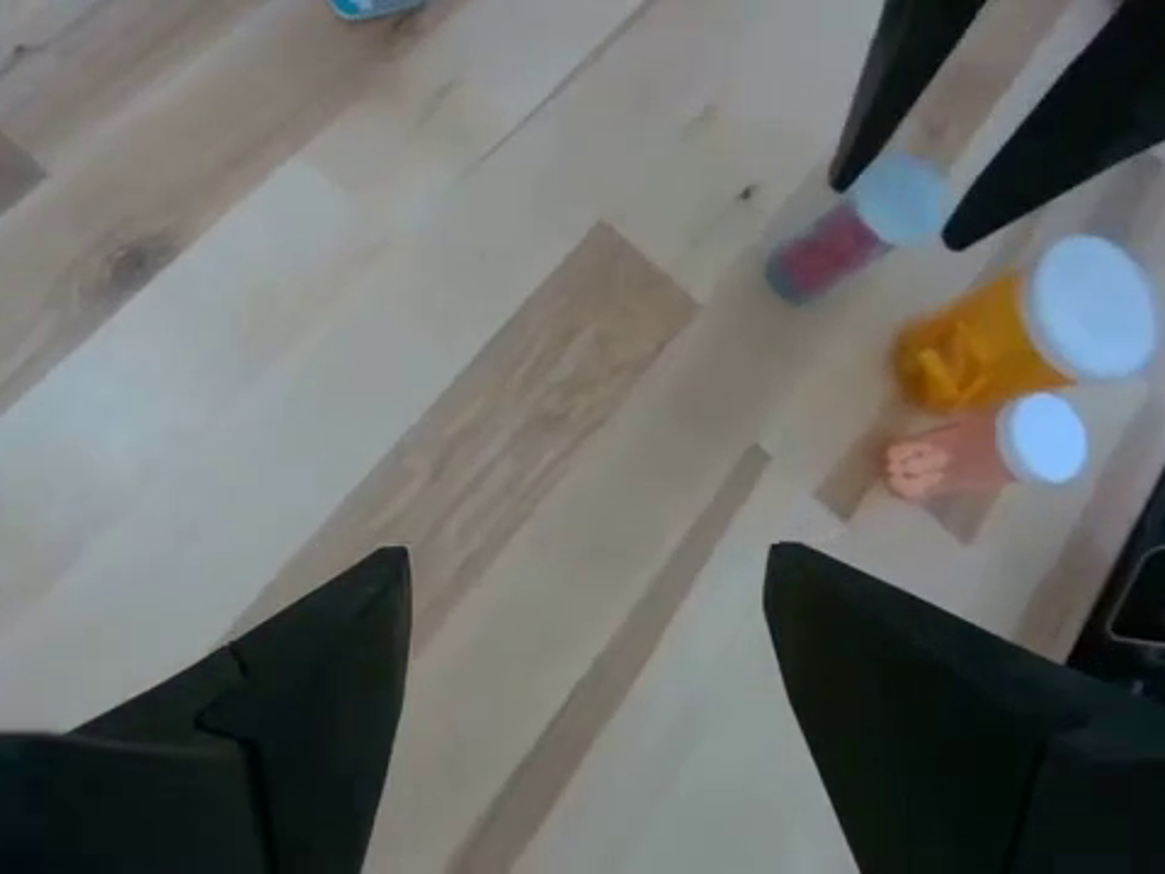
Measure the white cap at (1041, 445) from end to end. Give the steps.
Physical size: about 2.6 cm
Edge pixels: (1041, 394), (1041, 481)
Size in the image = 481 - 394 = 87 px
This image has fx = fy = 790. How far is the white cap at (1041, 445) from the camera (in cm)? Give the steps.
Depth = focal length * physical size / size in the image = 790 * 2.6 / 87 = 23.6 cm
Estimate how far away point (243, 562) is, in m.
0.226
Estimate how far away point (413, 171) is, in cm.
26.2
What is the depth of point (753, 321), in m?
0.280
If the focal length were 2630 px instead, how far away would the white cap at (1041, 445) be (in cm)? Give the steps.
Depth = focal length * physical size / size in the image = 2630 * 2.6 / 87 = 78.6 cm
